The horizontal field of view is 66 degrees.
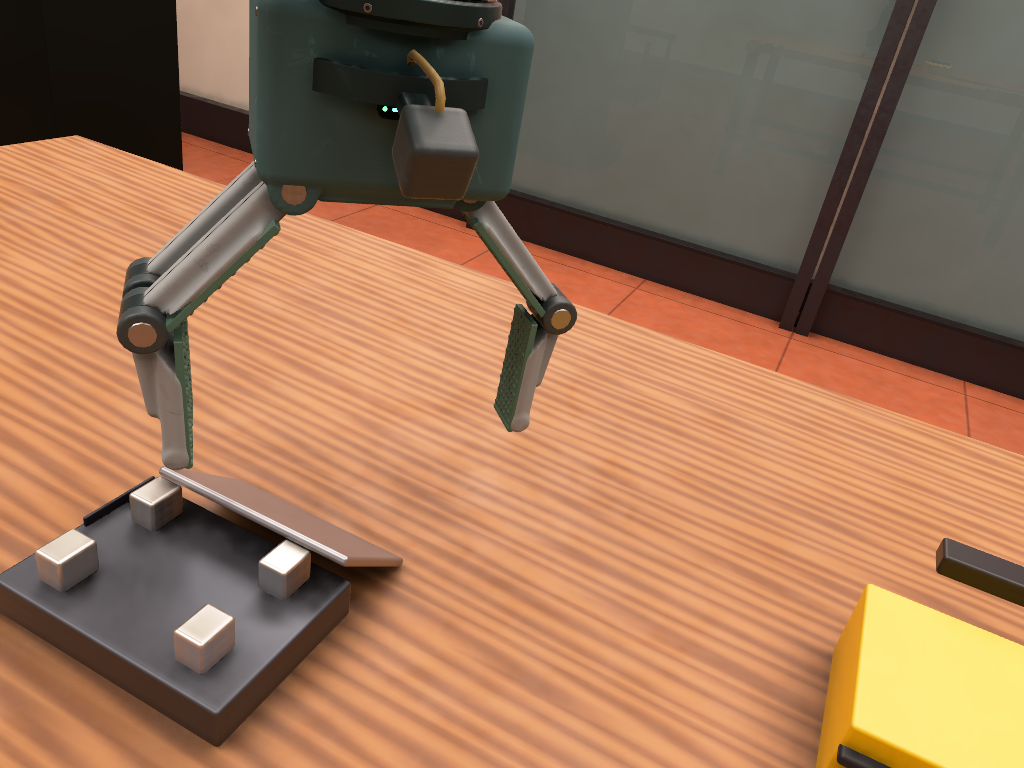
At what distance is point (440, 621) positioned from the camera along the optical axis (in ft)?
1.316

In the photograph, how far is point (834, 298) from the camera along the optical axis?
9.494ft

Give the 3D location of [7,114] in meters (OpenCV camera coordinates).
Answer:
(-1.056, -0.564, 1.663)

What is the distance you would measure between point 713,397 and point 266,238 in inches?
17.01

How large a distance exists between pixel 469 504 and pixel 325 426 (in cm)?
11.9

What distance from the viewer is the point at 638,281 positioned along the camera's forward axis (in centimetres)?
315.1

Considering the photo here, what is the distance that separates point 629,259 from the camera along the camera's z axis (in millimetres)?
3178

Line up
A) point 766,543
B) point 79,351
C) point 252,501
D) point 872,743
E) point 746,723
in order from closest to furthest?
point 872,743, point 746,723, point 252,501, point 766,543, point 79,351

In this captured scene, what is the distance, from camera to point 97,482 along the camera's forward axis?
0.449 meters

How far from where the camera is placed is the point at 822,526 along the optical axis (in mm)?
526

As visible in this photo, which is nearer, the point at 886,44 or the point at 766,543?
the point at 766,543

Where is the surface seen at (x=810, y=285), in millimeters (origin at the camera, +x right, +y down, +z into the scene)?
(1094, -361, 2913)

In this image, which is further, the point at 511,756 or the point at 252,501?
the point at 252,501

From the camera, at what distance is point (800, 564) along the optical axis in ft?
1.598

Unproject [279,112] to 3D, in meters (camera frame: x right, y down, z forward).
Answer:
(-0.089, -0.104, 0.303)

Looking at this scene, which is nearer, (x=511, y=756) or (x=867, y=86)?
(x=511, y=756)

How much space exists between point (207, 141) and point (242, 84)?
337 mm

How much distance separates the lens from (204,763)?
0.317 m

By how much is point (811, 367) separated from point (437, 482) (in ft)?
8.037

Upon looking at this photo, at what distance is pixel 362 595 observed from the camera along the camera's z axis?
40.8cm

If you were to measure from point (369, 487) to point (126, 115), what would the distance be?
1.621 m

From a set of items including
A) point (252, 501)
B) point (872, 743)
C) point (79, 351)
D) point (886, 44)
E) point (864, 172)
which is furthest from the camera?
point (864, 172)

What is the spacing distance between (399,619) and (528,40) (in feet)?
0.903
